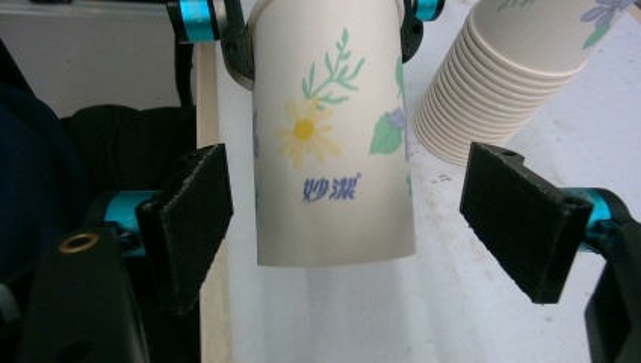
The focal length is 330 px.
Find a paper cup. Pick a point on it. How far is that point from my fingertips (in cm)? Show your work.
Where the fingertips would meet: pixel (346, 200), depth ≈ 11.2 cm
Paper cup: pixel (334, 220), depth ≈ 8.9 cm
Ahead = object depth − fingertip depth = 8.9 − 11.2 = -2.3 cm
Right of the fingertips ≈ -0.5 cm
Down from the fingertips ≈ 0.4 cm
Distance = √(ahead² + right² + down²) = √((-2.3)² + (-0.5)² + 0.4²) = 2.4 cm
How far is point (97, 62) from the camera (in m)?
1.058
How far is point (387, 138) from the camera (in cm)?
9.3
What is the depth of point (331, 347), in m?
0.183
